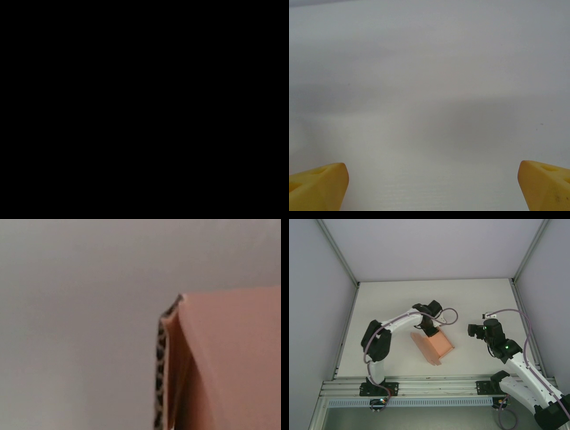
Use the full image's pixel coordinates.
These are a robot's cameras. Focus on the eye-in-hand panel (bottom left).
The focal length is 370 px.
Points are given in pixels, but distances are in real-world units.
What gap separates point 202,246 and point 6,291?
0.073 meters

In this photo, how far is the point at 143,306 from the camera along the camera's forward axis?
0.458ft

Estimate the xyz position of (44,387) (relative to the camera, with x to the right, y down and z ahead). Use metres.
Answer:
(-0.037, 0.025, 0.147)

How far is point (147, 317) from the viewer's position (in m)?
0.140

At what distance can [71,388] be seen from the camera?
0.480 ft

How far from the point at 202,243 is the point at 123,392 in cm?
6.3

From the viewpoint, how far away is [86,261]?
0.137m

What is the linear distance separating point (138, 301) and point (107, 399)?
0.040 m

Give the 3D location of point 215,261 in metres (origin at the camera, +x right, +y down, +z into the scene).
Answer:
(0.027, -0.023, 0.136)

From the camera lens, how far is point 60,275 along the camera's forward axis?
0.138 m

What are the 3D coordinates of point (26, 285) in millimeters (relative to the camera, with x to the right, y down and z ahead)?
(-41, -14, 139)

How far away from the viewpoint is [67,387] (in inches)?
5.76

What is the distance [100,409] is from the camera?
0.148 m

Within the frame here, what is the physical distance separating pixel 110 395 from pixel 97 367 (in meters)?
0.012

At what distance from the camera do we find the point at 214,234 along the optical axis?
13.4cm

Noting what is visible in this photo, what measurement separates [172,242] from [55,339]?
5.6 centimetres

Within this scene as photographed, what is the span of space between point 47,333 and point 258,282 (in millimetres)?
81

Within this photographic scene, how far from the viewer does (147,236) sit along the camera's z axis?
0.443 ft
